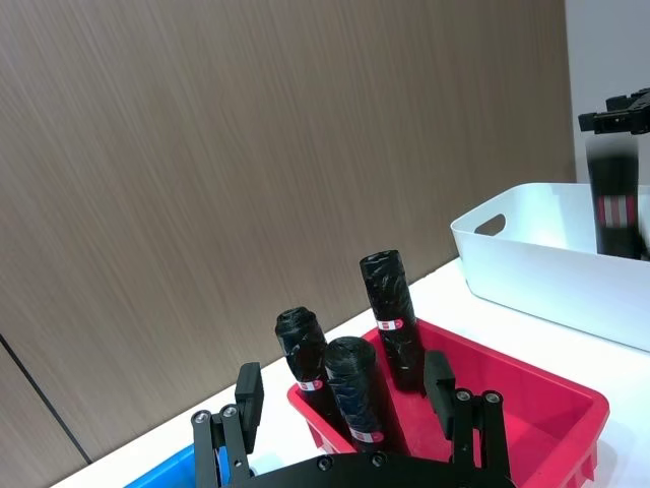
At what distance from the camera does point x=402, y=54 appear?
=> ~0.615 metres.
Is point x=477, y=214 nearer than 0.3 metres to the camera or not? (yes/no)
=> No.
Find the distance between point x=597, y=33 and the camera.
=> ~0.717 metres.
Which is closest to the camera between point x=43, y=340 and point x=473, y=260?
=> Point x=43, y=340.
